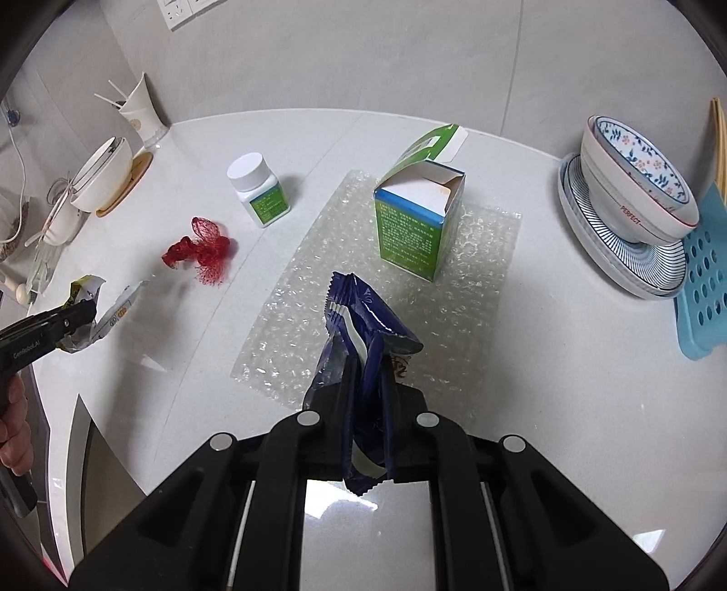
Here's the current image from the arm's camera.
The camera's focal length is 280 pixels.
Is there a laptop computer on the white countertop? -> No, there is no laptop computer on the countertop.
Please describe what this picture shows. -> The picture shows a black gripper at a crumpled dark blue wrapper on a white countertop, with bubble wrap, an open green box, a white bottle, a red mesh item and stacked dishes nearby, while a second gripper is visible at the left.
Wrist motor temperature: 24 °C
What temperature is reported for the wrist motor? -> 24 °C
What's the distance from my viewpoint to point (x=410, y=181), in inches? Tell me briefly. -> Point (x=410, y=181) appears at a camera distance of 6.0 in.
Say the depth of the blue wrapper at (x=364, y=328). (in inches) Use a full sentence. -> The camera is separated from the blue wrapper at (x=364, y=328) by 4.1 in.
